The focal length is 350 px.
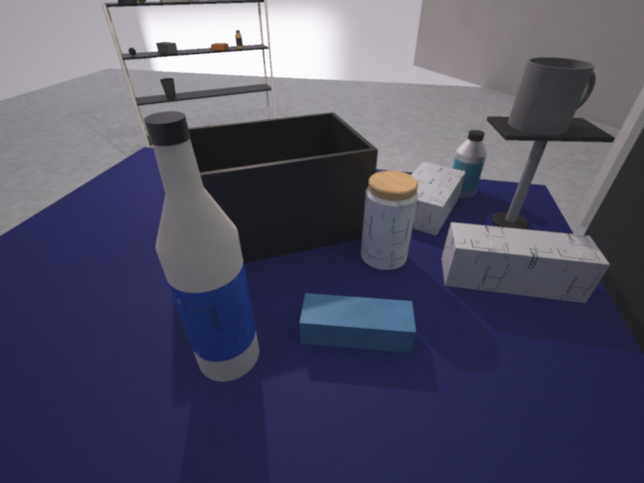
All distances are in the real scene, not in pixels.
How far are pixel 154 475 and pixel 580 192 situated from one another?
2732 millimetres

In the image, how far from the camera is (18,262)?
0.596 metres

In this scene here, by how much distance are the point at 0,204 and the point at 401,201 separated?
272.5 centimetres

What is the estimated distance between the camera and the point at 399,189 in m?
0.493

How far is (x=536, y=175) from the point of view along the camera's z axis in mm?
2474

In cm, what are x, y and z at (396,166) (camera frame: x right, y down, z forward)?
(55.3, -55.9, 260.7)

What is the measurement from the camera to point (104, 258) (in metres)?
0.603

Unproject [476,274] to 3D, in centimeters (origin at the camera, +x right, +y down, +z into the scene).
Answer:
(23.1, 5.0, 52.3)

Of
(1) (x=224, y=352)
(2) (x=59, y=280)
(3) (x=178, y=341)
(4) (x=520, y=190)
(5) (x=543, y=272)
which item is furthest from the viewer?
(4) (x=520, y=190)

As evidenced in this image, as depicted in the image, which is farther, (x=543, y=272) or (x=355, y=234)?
(x=355, y=234)

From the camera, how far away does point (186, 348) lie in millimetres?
458

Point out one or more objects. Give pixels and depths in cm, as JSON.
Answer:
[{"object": "bottle", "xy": [201, 258], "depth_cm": 30.9}, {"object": "block", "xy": [357, 323], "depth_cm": 43.7}, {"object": "mug", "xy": [551, 94], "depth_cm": 50.6}, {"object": "jar", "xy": [388, 219], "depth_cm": 51.1}]

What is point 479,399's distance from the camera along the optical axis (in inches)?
15.79

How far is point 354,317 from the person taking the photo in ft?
1.457

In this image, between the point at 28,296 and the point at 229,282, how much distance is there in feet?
1.333

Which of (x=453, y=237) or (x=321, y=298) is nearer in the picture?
(x=321, y=298)

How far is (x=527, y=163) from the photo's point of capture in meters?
0.608

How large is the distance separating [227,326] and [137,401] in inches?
5.90
